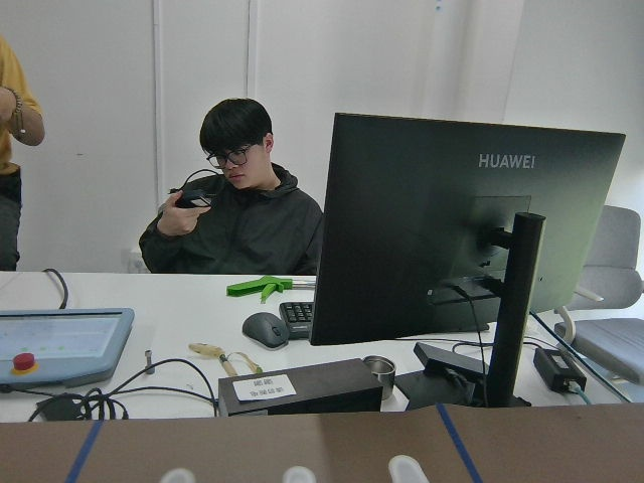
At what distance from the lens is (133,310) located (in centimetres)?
91.6

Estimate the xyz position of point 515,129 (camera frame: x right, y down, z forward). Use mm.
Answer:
(265, -152, 640)

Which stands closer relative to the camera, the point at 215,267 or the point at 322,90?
the point at 215,267

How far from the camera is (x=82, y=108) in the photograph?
214.9 centimetres

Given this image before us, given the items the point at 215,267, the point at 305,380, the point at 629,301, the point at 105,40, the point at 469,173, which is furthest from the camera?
the point at 105,40

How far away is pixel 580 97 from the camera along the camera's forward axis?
1.783 meters

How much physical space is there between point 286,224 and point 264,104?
1.090m

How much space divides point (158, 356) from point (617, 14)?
1940 mm

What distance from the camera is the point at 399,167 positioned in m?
0.585

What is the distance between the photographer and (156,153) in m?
2.255

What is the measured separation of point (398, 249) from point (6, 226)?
123.2 cm

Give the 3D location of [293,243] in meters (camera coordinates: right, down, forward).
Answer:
(-0.088, 0.009, 1.372)

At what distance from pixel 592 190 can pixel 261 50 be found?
1.803 m

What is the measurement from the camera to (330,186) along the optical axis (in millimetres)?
563

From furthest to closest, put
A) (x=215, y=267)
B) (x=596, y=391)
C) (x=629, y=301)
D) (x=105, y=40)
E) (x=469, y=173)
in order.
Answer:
(x=105, y=40), (x=629, y=301), (x=215, y=267), (x=596, y=391), (x=469, y=173)

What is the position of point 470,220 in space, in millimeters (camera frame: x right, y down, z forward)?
(208, -27, 658)

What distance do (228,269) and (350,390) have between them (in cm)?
72.8

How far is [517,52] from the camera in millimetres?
1690

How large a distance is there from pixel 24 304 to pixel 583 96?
1942mm

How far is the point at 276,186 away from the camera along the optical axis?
4.747 ft

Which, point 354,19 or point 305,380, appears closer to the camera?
point 305,380

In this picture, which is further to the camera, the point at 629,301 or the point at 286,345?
the point at 629,301

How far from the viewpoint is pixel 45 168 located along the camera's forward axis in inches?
86.55
